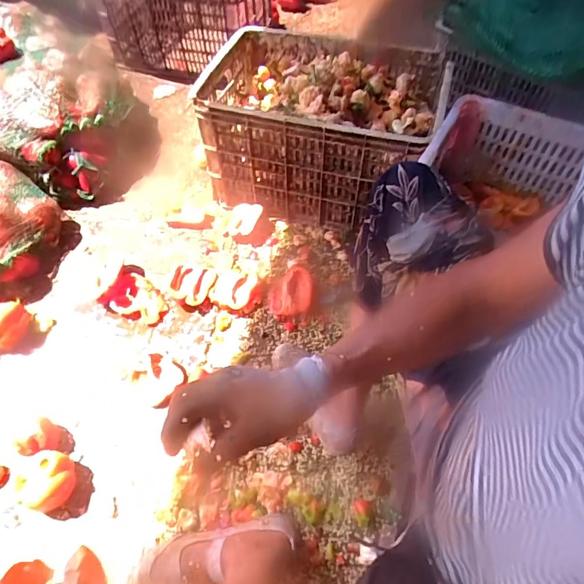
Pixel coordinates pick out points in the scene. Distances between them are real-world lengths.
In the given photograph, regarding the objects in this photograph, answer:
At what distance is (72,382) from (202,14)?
1.274 m

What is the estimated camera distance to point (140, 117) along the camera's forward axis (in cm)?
122.3

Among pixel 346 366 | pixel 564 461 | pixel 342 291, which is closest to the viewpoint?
pixel 564 461

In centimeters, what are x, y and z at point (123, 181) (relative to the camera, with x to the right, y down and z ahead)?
(-46.1, -30.2, 115.5)

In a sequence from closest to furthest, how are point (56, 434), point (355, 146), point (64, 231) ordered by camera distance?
point (56, 434)
point (355, 146)
point (64, 231)

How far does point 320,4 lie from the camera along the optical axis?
1.827m

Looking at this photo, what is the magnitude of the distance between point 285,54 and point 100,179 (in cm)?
59.6

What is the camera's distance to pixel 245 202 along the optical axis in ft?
3.466

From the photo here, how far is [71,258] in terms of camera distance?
1008 millimetres

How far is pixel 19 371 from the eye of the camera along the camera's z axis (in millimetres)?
838

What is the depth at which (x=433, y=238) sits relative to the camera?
55.3 cm

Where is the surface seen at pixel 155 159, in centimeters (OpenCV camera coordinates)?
(-38.5, -37.4, 119.5)

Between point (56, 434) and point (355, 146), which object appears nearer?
point (56, 434)

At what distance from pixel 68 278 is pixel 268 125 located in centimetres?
56.7

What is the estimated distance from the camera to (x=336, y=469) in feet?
2.436

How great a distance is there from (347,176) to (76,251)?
672 millimetres

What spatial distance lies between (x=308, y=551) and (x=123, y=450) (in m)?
0.357

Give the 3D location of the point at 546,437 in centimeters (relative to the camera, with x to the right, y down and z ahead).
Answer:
(17.2, 9.8, 28.6)

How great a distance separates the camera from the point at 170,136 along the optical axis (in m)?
1.245

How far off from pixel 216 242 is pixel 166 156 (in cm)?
36.1

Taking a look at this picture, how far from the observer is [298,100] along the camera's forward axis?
3.107ft

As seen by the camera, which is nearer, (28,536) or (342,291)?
(28,536)

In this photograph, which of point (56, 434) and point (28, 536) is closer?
point (28, 536)
